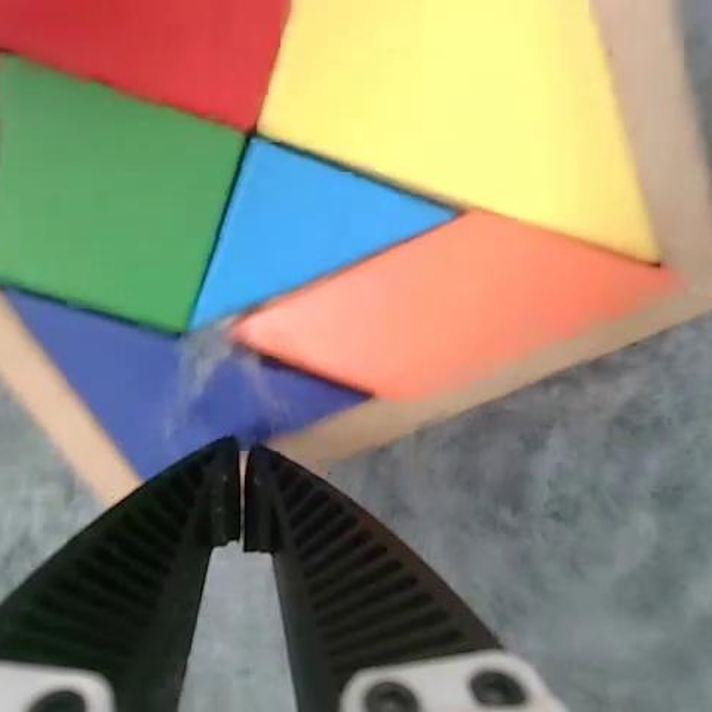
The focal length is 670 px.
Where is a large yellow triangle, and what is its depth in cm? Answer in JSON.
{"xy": [473, 103], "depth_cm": 10.8}
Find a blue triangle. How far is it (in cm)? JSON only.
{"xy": [304, 218], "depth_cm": 11.7}
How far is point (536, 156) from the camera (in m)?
0.113
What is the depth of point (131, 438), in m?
0.136
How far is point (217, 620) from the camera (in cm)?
16.4
